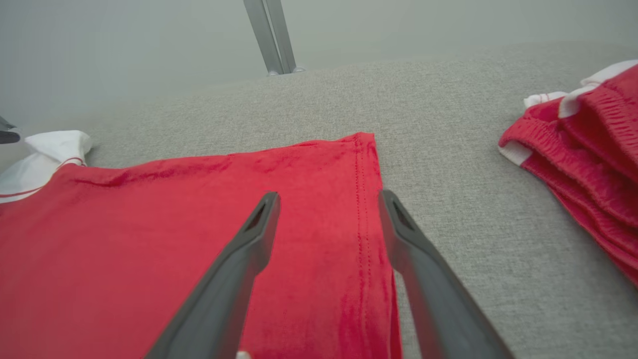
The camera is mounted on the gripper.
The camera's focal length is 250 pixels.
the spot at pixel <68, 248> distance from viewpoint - 17.9 centimeters
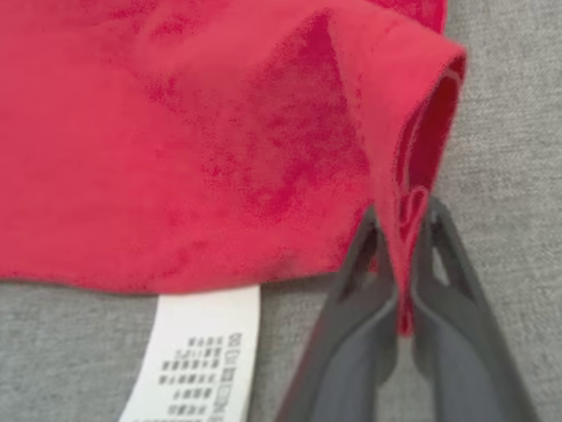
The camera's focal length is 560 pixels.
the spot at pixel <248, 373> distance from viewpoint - 11.7 centimeters
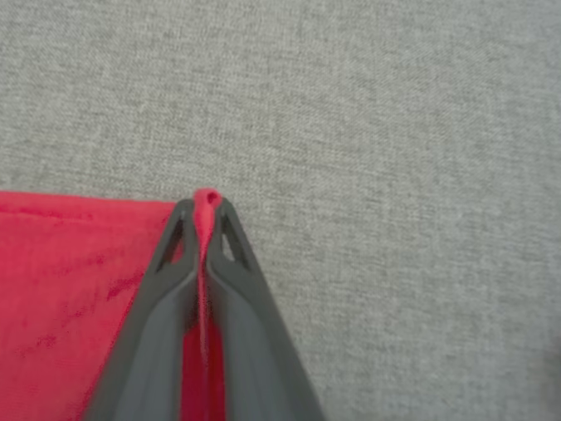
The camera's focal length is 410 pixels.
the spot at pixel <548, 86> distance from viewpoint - 17.0 centimeters
